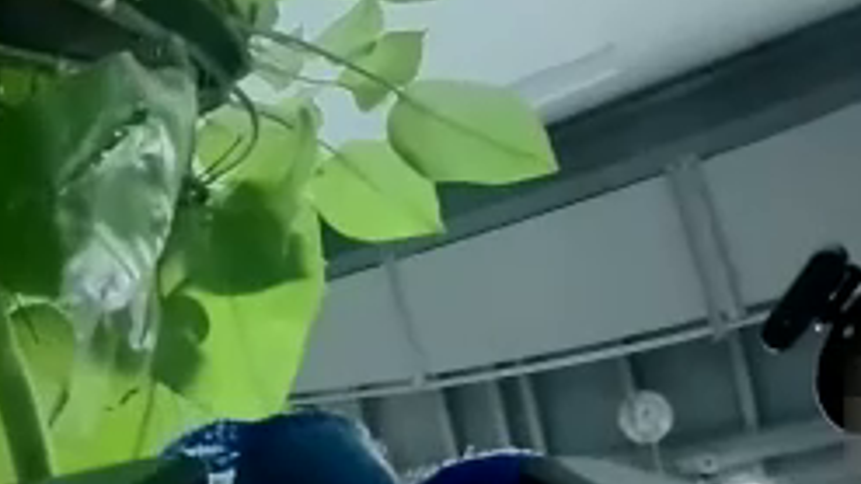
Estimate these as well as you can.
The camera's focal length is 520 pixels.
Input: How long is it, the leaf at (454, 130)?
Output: 14.6 cm
